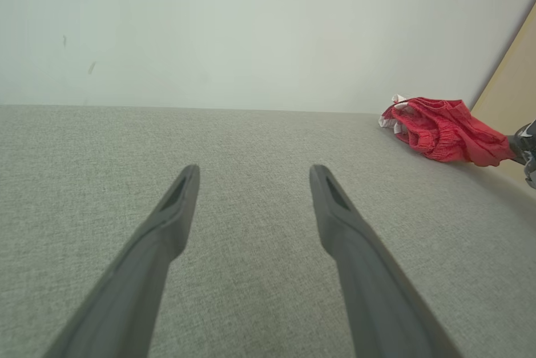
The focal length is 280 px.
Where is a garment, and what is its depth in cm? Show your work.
Pixel: (432, 124)
Edge pixels: (444, 161), (451, 101)
Size in pixels = sqrt((451 - 444)**2 + (161 - 101)**2) = 60 px
Physical size ~ 8.2 cm
Depth = focal length * physical size / size in pixels = 280 * 8.2 / 60 = 38.3 cm
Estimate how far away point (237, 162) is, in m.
0.255
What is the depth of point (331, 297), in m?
0.162
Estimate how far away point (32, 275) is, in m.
0.129
